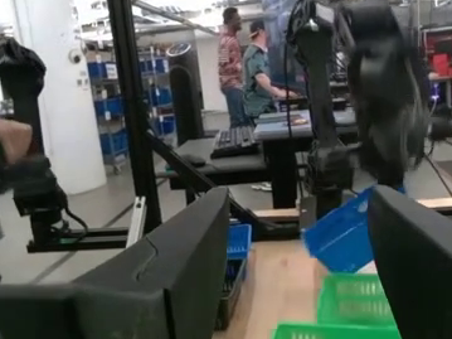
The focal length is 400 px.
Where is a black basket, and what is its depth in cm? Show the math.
Pixel: (236, 265)
Opposite edges: (223, 329), (237, 260)
Span in the image = sqrt((237 - 223)**2 + (329 - 260)**2) = 70 px
Real span ~ 10.8 cm
Depth = focal length * real span / span in the image = 400 * 10.8 / 70 = 61.7 cm
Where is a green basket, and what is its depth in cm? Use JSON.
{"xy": [353, 303], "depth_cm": 51.7}
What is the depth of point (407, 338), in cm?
8.1
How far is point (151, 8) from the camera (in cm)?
461.1
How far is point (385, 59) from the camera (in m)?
0.522
